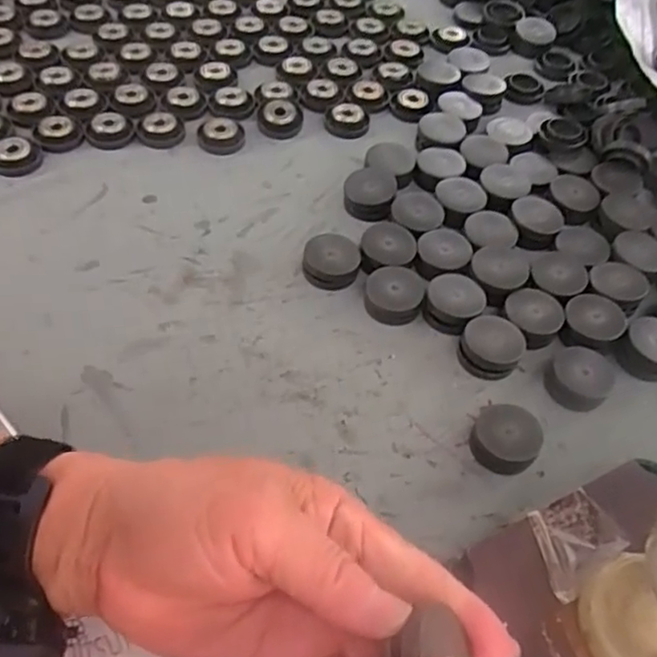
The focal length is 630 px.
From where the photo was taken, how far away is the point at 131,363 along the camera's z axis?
13.15 inches

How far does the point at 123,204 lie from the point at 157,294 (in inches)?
3.17

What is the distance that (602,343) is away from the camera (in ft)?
1.151

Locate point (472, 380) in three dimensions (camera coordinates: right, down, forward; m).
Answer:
(0.078, 0.030, 0.342)

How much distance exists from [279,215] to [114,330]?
0.436ft

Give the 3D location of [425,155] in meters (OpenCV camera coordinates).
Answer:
(0.065, -0.115, 0.443)

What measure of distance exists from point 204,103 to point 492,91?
0.216 metres

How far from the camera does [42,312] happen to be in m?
0.351

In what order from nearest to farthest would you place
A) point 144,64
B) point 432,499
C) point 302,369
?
1. point 432,499
2. point 302,369
3. point 144,64

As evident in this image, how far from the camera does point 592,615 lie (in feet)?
0.738

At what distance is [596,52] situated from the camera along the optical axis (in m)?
0.553

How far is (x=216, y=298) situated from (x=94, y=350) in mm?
74

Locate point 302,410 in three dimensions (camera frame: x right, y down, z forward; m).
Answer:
(-0.014, 0.043, 0.322)

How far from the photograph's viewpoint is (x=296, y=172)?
1.443 feet

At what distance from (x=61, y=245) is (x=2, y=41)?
227mm

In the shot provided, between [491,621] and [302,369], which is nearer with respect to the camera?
[491,621]

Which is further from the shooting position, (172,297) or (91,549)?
(172,297)

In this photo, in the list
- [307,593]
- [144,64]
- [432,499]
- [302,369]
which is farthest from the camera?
[144,64]

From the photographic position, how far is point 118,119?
1.480 ft

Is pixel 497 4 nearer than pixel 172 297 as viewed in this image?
No

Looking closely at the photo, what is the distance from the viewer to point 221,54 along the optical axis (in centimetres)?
51.4

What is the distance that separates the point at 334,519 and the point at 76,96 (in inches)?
15.49

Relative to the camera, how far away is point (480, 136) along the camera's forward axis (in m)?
0.461
